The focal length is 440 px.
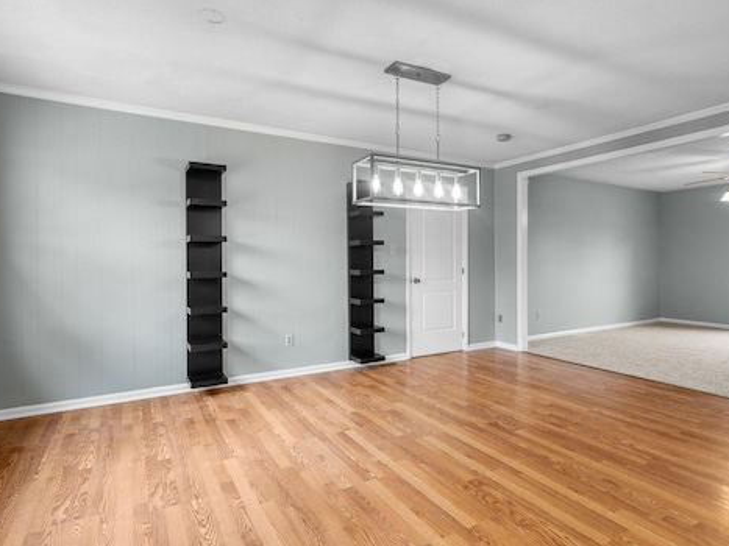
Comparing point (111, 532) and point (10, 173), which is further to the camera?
point (10, 173)

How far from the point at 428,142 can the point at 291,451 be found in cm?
369

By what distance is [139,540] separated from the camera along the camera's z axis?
2.01m

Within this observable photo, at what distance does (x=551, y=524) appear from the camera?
6.68ft

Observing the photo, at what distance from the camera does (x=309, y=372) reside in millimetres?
4829

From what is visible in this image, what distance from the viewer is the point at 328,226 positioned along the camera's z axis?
16.1 feet

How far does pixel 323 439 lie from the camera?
308 centimetres

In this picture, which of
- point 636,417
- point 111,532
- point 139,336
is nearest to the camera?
point 111,532

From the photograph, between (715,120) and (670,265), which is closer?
(715,120)

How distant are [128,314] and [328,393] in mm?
1911

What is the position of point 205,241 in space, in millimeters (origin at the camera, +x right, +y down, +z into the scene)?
(-1434, -297, 4028)

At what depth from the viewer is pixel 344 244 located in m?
5.00

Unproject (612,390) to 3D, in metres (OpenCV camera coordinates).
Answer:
(2.35, 1.10, 4.12)

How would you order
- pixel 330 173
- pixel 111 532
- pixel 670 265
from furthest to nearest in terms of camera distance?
pixel 670 265
pixel 330 173
pixel 111 532

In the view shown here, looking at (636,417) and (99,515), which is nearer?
(99,515)

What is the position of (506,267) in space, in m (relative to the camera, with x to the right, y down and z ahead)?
(1.98, -0.08, 6.07)

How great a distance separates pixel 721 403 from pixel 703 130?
2.45 metres

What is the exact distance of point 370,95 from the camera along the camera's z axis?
3.63m

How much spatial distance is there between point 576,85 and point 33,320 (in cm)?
471

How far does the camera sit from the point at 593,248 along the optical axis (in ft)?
24.9

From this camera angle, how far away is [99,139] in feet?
12.6

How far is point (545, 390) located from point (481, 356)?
4.93 feet

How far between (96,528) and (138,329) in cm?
217
